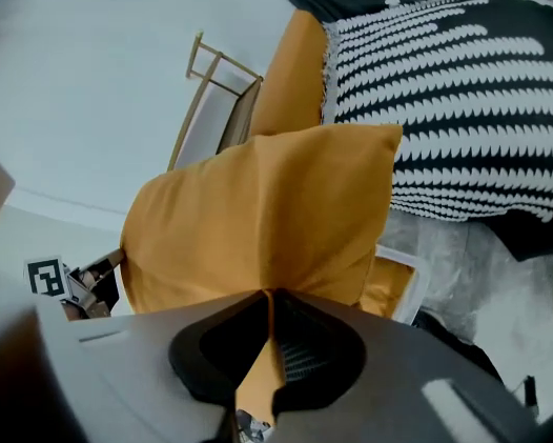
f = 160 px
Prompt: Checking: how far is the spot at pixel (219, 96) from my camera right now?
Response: Roughly 76 centimetres.

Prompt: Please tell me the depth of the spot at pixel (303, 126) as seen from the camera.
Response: Close to 32 centimetres.

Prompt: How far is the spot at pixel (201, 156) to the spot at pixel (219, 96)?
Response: 38 centimetres or so.

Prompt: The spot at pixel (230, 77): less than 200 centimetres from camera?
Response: yep

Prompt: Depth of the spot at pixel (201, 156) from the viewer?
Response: The depth is 82 centimetres.

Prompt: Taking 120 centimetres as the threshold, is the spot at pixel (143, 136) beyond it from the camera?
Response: nope

